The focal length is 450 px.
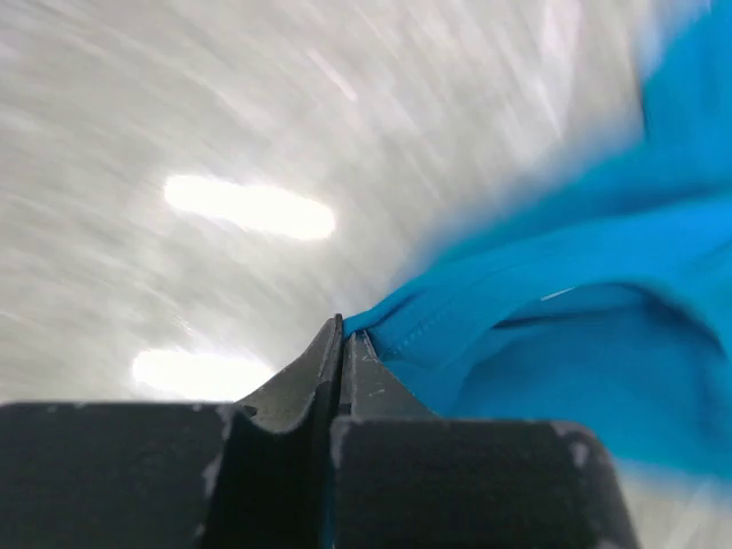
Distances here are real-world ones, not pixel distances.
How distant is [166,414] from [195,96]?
0.961ft

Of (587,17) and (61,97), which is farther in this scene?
(587,17)

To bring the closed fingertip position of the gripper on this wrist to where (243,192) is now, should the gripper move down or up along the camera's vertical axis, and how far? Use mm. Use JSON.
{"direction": "up", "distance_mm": 72}

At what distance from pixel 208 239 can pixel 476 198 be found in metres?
0.18

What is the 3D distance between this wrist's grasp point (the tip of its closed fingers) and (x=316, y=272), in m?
0.14

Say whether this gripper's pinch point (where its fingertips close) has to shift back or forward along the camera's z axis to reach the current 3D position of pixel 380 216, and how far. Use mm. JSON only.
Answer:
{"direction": "forward", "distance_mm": 143}

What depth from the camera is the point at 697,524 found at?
1.027 feet

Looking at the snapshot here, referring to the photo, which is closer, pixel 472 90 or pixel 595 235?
pixel 595 235

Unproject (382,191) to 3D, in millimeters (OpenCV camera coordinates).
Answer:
(12, -56, 292)

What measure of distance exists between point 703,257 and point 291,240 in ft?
0.85

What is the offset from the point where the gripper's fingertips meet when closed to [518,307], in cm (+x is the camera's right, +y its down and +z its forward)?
(9.7, 0.0, 11.5)

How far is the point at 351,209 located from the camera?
29.0 centimetres

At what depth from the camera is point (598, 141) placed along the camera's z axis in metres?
0.30

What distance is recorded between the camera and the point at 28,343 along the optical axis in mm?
279

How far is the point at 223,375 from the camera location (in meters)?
0.29

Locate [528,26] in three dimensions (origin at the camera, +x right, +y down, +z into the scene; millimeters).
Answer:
(110, -167, 295)

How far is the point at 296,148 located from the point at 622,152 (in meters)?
0.22

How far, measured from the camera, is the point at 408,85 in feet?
0.95

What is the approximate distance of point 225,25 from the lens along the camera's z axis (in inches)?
11.10

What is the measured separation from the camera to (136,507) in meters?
0.03

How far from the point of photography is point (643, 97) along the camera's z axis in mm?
302

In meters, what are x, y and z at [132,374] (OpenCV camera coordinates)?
(-0.148, 0.062, 0.284)

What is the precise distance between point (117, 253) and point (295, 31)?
18.1 cm

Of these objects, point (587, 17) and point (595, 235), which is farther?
point (587, 17)

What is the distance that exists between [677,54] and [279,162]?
0.910 ft
